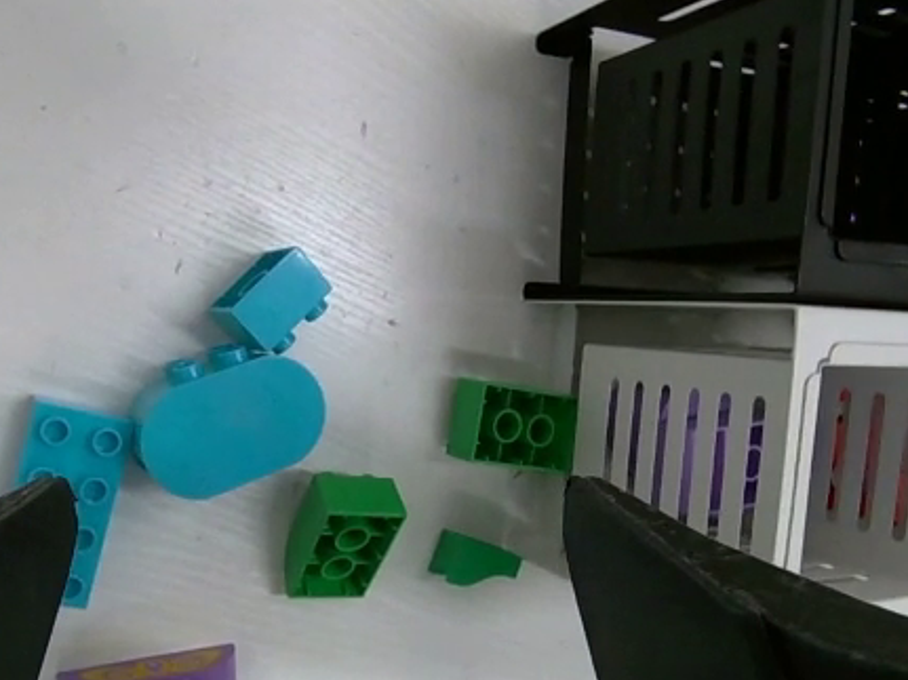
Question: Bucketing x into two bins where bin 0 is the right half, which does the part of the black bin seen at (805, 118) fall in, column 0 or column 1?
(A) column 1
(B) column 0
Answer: B

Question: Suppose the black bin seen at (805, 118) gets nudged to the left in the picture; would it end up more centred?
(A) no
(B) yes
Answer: B

